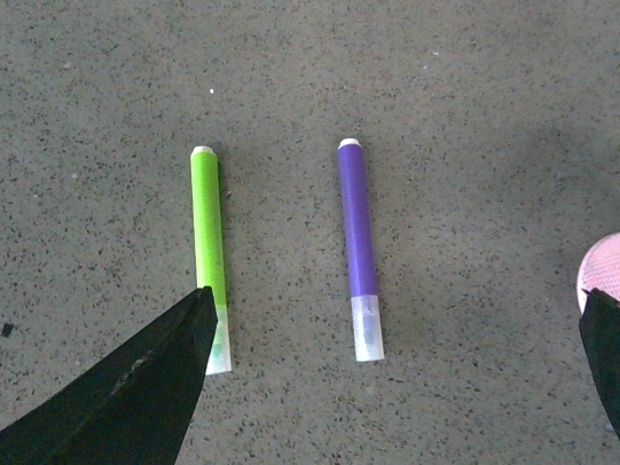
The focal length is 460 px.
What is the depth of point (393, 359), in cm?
25.6
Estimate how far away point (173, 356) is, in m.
0.080
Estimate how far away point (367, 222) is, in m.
0.273
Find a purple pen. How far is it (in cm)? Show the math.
Position in the image: (362, 280)
Opposite edges: (350, 138), (370, 360)
Size in pixels = sqrt((370 - 350)^2 + (360 - 138)^2) = 223 px
Physical size: about 13.2 cm
Depth = focal length * physical size / size in pixels = 460 * 13.2 / 223 = 27.2 cm
